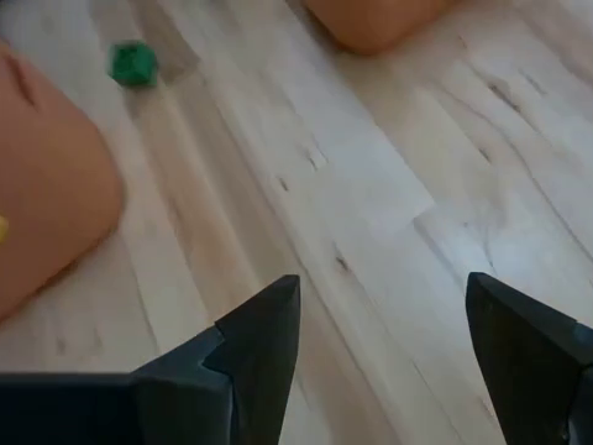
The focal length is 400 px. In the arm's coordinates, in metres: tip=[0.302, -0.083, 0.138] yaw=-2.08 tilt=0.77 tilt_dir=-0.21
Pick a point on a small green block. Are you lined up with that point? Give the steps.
Small green block: at (131, 62)
Where the gripper would land if it went straight down: (425, 338)
Gap right in the picture ≈ -0.238 m
Gap up in the picture ≈ 0.242 m
Picture right, in the arm's axes = (cos(yaw), sin(yaw)) = (cos(-2.08), sin(-2.08)) = (-0.487, -0.873)
Picture up, in the arm's axes = (-sin(yaw), cos(yaw)) = (0.873, -0.487)
Move = gap right × picture right + gap up × picture up = -0.238 × (-0.487, -0.873) + 0.242 × (0.873, -0.487) = (0.327, 0.090) m
New position = tip + move = (0.302, -0.083) + (0.327, 0.090) = (0.629, 0.007) m
Distance to move = √(0.327² + 0.090²) = 0.339 m
Lined up (within 0.02 m)? 0.339 ≥ 0.02, so no
